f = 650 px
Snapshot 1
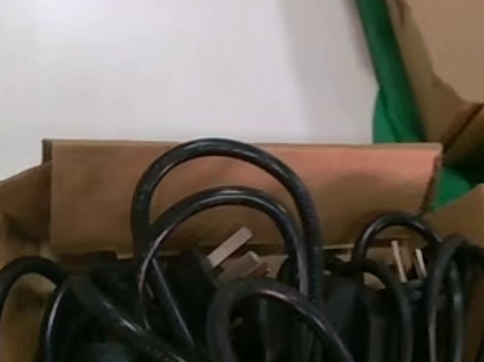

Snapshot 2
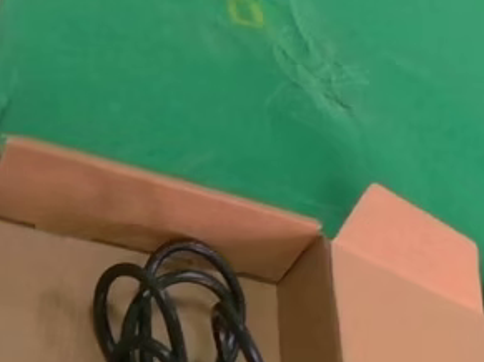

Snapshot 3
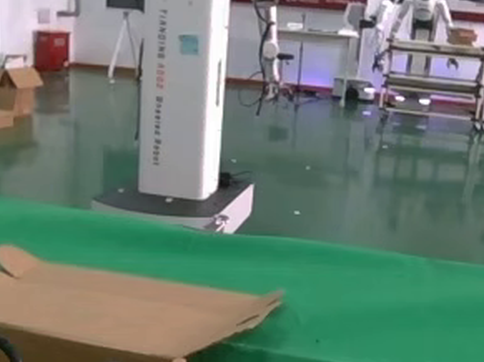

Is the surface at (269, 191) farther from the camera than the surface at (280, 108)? No.
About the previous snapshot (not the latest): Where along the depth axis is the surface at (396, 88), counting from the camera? 22.5 in.
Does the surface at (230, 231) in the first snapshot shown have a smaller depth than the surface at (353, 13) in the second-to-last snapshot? Yes.
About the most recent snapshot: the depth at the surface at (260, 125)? 213.4 in.
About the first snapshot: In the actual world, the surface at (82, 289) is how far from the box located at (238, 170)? 3.1 in.
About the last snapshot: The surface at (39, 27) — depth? 273.9 in.
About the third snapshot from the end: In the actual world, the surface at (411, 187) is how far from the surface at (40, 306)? 6.8 in.
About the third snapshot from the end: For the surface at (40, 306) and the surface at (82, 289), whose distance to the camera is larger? The surface at (40, 306).
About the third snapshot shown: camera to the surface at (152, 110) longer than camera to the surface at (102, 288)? Yes.
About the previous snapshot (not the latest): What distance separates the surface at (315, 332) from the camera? 13.9 in.
